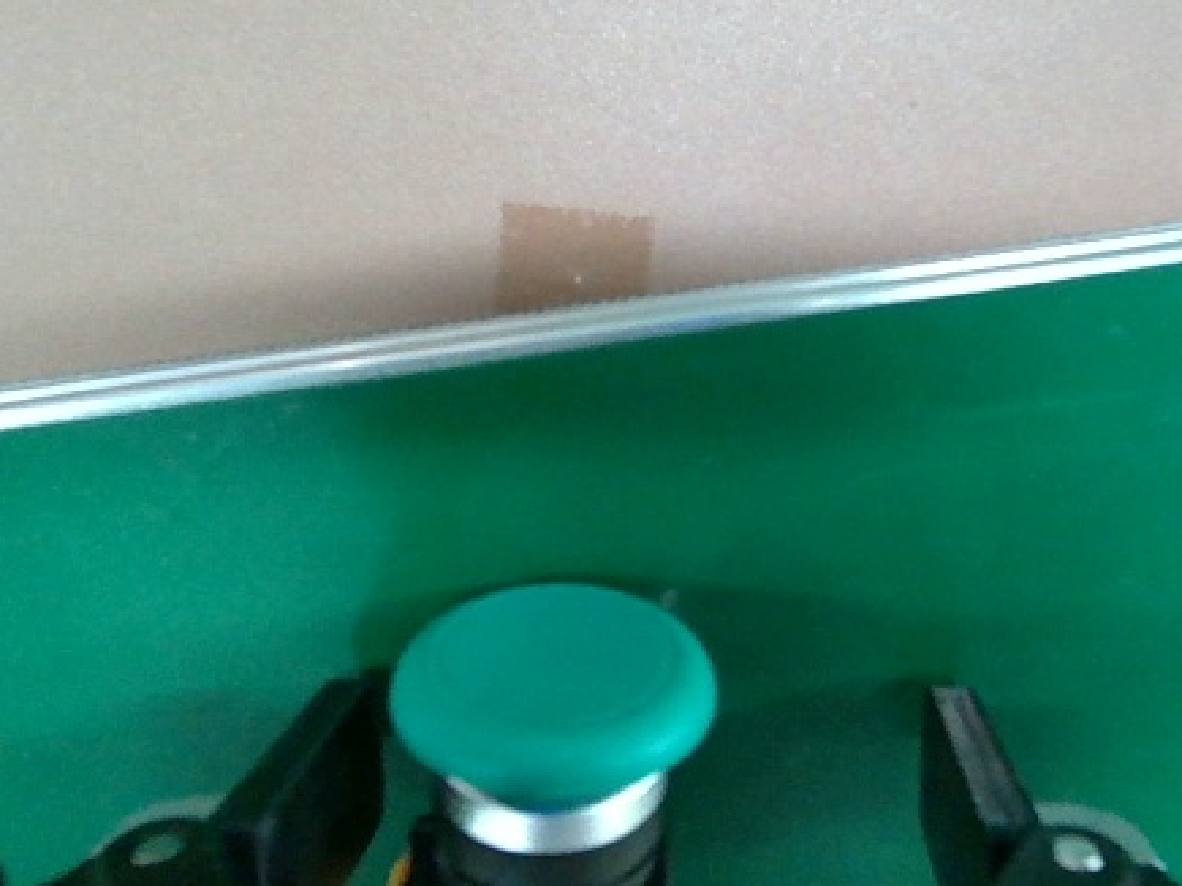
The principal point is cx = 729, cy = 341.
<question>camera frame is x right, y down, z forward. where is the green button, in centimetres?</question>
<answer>(-2.2, 4.2, 12.4)</answer>
